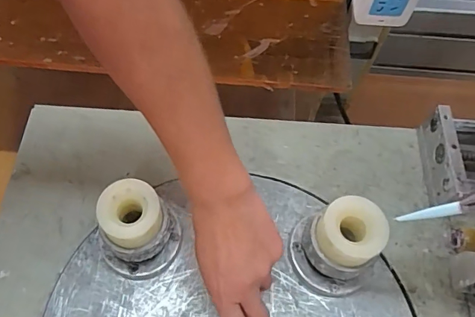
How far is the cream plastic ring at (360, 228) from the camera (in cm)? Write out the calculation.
Edge pixels: (315, 231), (389, 231)
True size ≈ 6.3 cm
Apparent size = 389 - 315 = 74 px
Focal length ≈ 420 px
Distance = focal length * true size / apparent size = 420 * 6.3 / 74 = 35.8 cm
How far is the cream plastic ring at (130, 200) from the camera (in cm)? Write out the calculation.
Edge pixels: (128, 177), (128, 248)
True size ≈ 6.1 cm
Apparent size = 248 - 177 = 71 px
Distance = focal length * true size / apparent size = 420 * 6.1 / 71 = 36.1 cm
